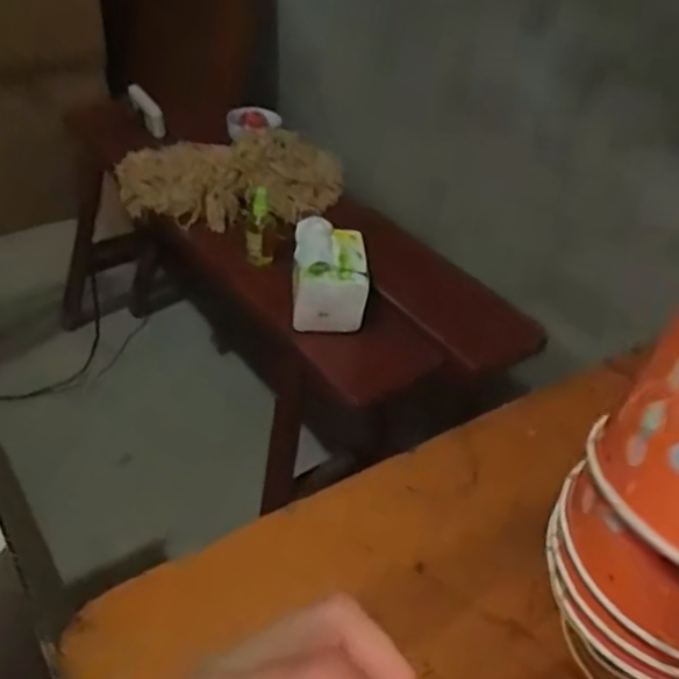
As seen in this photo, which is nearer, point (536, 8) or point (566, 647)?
point (566, 647)

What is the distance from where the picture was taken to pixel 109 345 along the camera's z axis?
5.043 feet

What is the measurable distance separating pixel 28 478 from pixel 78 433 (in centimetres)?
15.7

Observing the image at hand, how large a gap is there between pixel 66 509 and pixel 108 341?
37.7 cm

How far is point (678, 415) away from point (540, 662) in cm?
17.3

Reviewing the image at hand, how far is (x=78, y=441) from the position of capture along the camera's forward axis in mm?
1409

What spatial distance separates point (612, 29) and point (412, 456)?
0.80 m

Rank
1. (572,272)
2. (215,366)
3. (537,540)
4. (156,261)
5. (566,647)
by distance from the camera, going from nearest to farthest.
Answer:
(566,647), (537,540), (572,272), (156,261), (215,366)

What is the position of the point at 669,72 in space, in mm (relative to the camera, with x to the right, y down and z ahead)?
(471, -381, 1008)

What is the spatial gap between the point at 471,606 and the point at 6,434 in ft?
3.56

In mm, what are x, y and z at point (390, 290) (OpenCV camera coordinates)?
(80, -78, 1111)

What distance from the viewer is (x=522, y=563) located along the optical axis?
470mm

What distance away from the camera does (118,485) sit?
1.44 m

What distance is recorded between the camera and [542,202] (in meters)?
1.14

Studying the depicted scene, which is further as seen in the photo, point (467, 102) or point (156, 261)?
point (156, 261)

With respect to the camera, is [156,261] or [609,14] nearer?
[609,14]

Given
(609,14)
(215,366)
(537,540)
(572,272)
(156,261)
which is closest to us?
(537,540)

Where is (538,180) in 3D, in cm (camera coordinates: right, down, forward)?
(32.1, -25.5, 113.4)

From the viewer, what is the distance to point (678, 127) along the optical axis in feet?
3.36

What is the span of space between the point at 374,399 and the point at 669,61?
639mm

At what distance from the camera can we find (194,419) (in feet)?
5.92

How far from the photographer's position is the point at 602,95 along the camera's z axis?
1060 mm

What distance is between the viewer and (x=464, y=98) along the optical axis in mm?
1108
